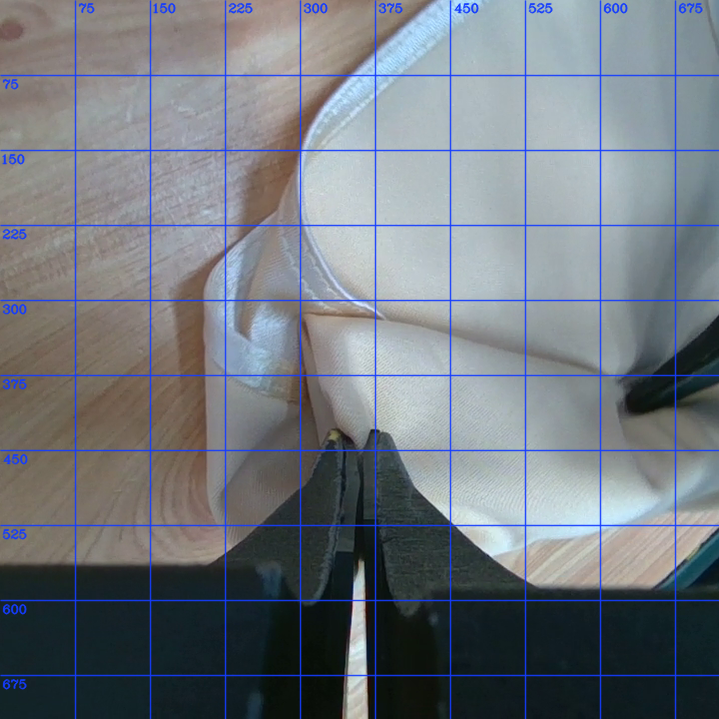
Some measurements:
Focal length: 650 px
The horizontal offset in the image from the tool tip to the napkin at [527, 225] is 4.6 centimeters to the right.
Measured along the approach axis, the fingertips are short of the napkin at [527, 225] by 6.5 centimeters.
